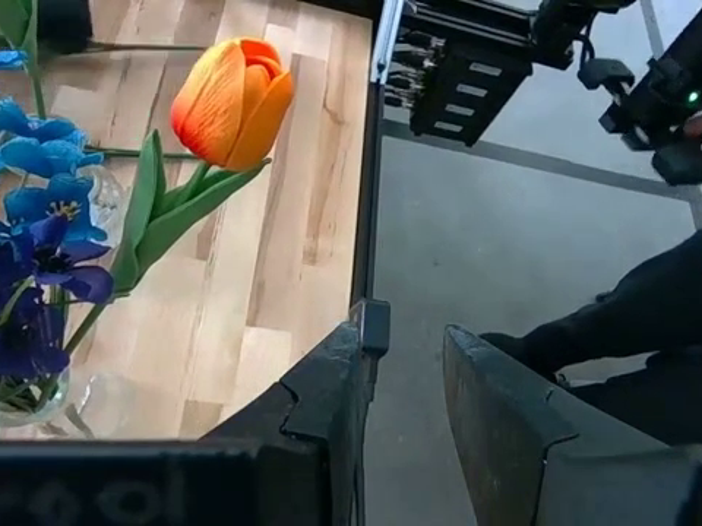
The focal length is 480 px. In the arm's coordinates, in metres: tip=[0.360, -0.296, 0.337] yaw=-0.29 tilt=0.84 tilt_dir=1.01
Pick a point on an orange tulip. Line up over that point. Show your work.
Orange tulip: at (233, 101)
Spot straight below the gripper: (267, 458)
Gap right in the image ≈ -0.048 m
Gap up in the image ≈ 0.080 m
Image right, in the arm's axes = (cos(yaw), sin(yaw)) = (cos(-0.29), sin(-0.29)) = (0.958, -0.286)
Image up, in the arm's axes = (-sin(yaw), cos(yaw)) = (0.286, 0.958)
Move = gap right · image right + gap up · image up = -0.048 · (0.958, -0.286) + 0.080 · (0.286, 0.958) = (-0.023, 0.090) m
Goal = tip + move = (0.360, -0.296) + (-0.023, 0.090) = (0.337, -0.206) m
Length of the move = √((-0.023)² + 0.090²) = 0.093 m
Lined up before moving (within 0.02 m)? 0.093 ≥ 0.02, so no
